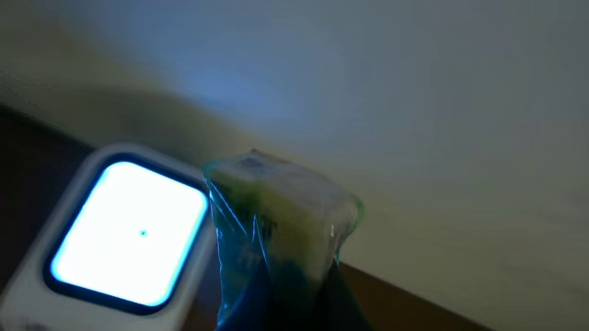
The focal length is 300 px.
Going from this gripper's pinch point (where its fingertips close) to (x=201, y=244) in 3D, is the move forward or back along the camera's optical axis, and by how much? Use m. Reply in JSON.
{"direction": "forward", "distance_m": 0.090}

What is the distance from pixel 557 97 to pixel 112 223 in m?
0.24

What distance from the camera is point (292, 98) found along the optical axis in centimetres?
18.2

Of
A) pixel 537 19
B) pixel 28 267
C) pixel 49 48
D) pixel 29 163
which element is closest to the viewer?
pixel 537 19

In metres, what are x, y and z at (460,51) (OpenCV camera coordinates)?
(0.080, -0.054, 0.140)

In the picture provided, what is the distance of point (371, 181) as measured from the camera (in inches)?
8.62

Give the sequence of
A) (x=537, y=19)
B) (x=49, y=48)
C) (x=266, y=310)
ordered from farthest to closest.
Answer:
(x=49, y=48) > (x=537, y=19) > (x=266, y=310)

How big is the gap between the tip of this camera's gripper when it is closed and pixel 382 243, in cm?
20.4

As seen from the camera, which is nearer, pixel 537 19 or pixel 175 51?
pixel 537 19

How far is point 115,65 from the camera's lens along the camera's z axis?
196mm

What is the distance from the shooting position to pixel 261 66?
0.562 feet

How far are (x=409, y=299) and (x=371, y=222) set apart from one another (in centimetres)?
14.8

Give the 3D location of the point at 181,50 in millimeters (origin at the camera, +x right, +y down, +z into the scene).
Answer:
(-65, -68, 176)

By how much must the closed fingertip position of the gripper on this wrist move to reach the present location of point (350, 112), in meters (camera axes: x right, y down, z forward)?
(0.035, -0.066, 0.085)

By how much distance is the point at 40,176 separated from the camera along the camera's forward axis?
0.763 ft

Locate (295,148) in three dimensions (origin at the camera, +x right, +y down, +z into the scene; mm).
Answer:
(3, -11, 212)

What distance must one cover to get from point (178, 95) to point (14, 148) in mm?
151

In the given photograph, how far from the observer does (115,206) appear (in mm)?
172

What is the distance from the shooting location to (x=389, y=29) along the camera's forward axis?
14.1 centimetres

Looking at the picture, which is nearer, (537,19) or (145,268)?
(537,19)

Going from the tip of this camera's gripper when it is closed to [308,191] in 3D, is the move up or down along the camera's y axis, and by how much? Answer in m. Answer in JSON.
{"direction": "up", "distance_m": 0.028}

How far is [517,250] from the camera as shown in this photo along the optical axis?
0.24 meters

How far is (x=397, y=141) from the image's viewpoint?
0.613ft

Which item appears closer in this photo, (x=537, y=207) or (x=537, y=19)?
(x=537, y=19)

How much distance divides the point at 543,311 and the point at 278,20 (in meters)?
0.37

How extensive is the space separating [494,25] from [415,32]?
0.03 meters

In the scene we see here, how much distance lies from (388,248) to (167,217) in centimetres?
20.0
